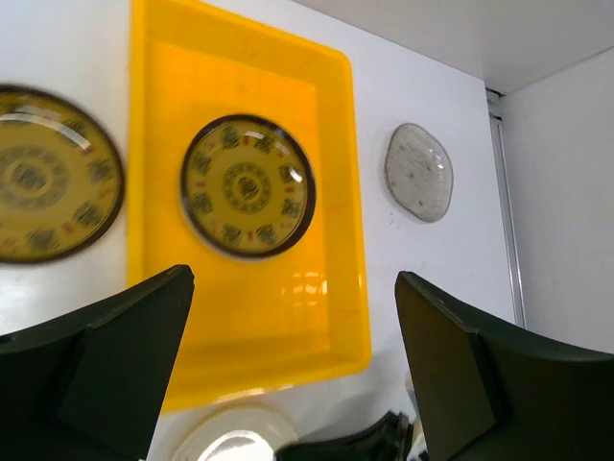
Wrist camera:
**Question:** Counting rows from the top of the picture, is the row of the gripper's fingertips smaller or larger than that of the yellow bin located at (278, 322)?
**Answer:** smaller

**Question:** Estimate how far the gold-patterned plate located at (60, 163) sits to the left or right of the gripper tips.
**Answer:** left by 21.2 centimetres

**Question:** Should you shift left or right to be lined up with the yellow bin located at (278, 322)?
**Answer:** left

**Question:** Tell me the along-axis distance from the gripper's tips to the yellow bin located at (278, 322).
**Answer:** roughly 11.0 centimetres

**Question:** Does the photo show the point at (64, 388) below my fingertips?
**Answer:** yes

